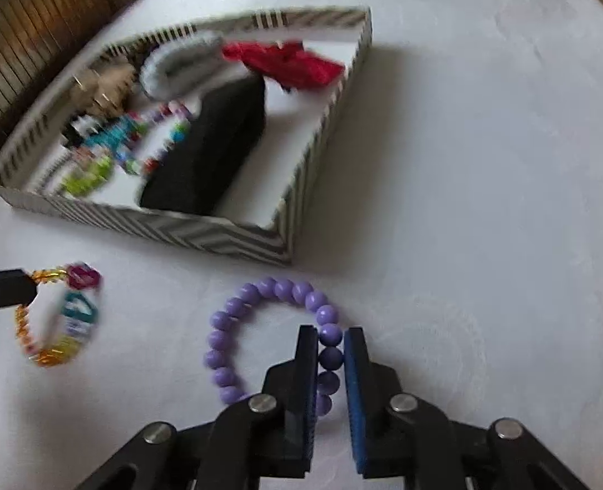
[INFO] camera range to the striped tray at 206,242: 6.4 inches
[INFO] the spot at 274,469 vs the spot at 169,179 farther: The spot at 169,179
[INFO] the spot at 559,227 vs the spot at 372,25 farther: The spot at 372,25
[INFO] nearest to cam (the spot at 377,349|the spot at 418,89): The spot at 377,349
[INFO] the striped tray at 206,242 → the spot at 349,233 length: 2.8 inches
[INFO] the spot at 349,233 depth estimate: 6.6 inches
[INFO] true distance the spot at 418,89 to the spot at 377,349: 7.2 inches
[INFO] distance from the spot at 559,227 to the spot at 372,25: 9.9 inches
